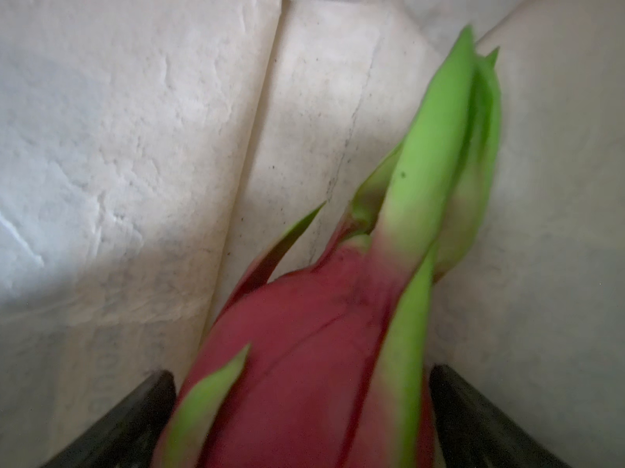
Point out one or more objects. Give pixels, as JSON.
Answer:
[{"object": "dragon fruit", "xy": [314, 356]}]

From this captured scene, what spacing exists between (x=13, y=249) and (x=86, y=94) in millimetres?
50

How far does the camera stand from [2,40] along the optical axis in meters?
0.061

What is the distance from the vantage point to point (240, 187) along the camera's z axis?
0.144 m

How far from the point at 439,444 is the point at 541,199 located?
0.081 m

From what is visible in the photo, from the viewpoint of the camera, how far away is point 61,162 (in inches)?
3.08

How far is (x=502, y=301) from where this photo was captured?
3.39 inches

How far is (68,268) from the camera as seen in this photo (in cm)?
9.1

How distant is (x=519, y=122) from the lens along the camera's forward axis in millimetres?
89

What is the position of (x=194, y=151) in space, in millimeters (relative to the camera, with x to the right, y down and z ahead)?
(-51, -33, 111)

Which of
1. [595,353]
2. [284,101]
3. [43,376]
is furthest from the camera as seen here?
[284,101]

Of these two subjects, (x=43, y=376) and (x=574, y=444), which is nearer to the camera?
(x=574, y=444)

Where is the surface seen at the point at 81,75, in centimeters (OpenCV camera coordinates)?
(-6.9, -4.4, 7.5)

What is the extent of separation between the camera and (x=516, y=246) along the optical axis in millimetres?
86

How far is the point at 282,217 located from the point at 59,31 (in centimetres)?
10.0

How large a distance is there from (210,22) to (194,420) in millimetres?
122

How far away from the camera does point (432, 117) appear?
0.071 metres

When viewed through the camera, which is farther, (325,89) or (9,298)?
(325,89)
